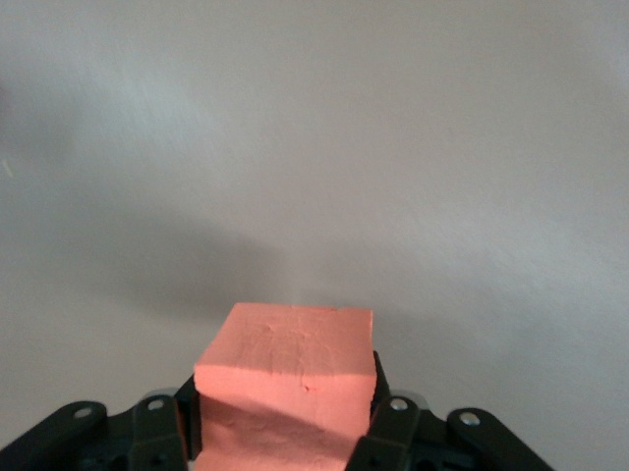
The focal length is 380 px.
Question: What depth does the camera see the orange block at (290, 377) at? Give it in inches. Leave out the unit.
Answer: 5.1

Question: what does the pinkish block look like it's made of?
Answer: some kind of foam

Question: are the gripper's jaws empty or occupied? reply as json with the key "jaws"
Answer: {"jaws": "occupied"}

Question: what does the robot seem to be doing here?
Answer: it seems to be gripping a pinkish block to pick it up or move it.

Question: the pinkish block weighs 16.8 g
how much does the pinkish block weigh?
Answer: the pinkish block weighs 16.8 g.

